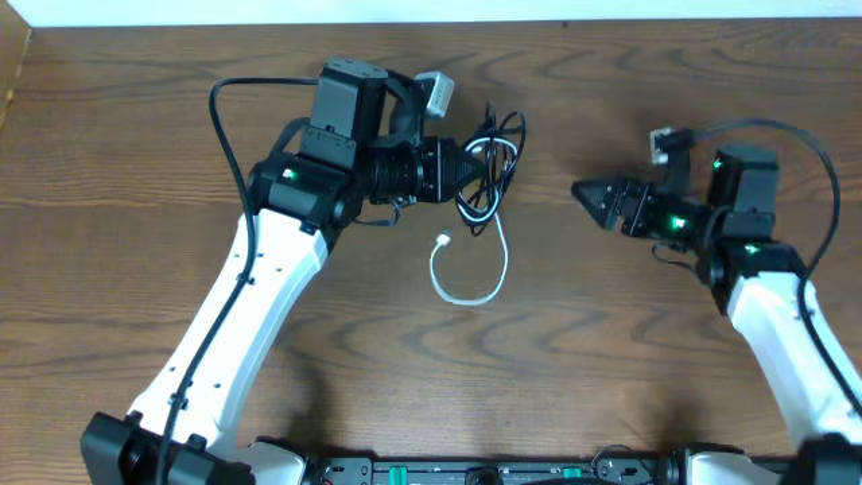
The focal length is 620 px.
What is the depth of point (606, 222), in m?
0.712
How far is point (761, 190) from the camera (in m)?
0.604
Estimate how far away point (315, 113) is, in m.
0.519
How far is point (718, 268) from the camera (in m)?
0.595
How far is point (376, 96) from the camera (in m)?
0.530
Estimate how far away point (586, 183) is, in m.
0.753
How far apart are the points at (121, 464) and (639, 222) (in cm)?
55.9
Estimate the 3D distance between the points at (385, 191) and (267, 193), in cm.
13.7
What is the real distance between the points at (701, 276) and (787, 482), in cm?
22.7
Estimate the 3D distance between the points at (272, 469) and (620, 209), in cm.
46.6
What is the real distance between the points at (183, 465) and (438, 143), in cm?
34.9
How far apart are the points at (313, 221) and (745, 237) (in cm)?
44.0
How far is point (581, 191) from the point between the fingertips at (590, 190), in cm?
4.4
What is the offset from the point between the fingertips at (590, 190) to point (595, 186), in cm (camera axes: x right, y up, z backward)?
-0.8, 0.0, 5.6
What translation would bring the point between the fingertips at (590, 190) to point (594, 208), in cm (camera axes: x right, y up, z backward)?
-1.1, -2.6, 6.1
